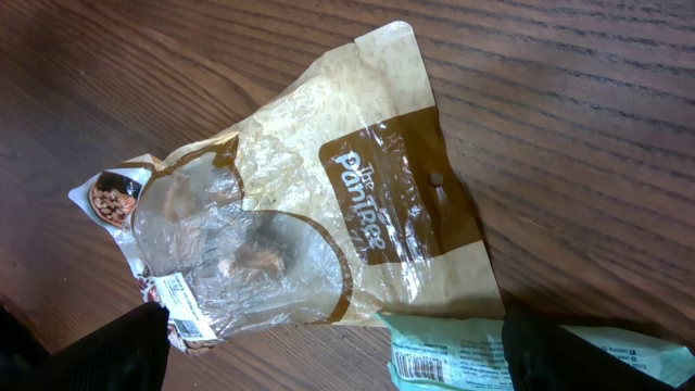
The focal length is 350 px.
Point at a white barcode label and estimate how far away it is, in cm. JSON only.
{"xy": [187, 316], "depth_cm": 21.8}
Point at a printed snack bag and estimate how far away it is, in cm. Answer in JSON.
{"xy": [298, 222], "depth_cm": 19.3}
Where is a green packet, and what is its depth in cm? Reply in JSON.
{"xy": [447, 353], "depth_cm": 16.3}
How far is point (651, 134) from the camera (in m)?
0.137
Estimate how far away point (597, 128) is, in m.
0.144
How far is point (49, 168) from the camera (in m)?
0.315
